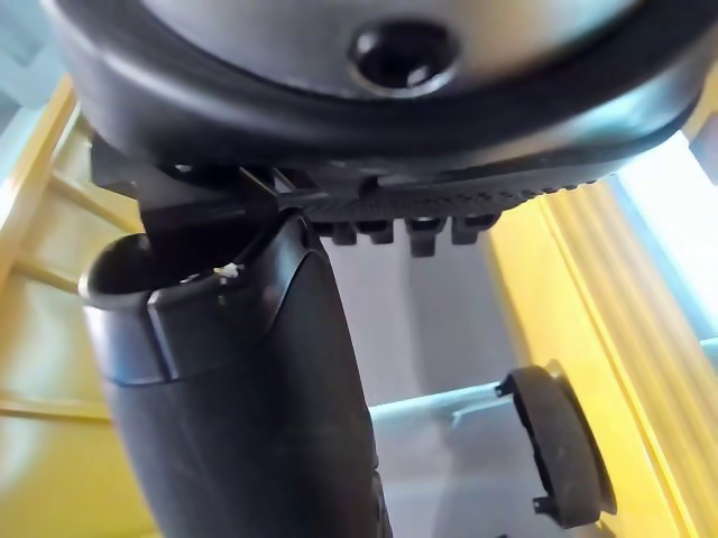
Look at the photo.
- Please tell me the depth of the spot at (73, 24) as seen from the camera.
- 4.7 cm.
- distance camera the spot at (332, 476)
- The camera is 7.1 cm from the spot at (332, 476).
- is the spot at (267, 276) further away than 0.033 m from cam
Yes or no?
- Yes
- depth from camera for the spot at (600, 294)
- About 19.3 cm.
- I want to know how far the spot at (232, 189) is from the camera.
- Depth: 7.1 cm.
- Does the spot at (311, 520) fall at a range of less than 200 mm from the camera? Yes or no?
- Yes
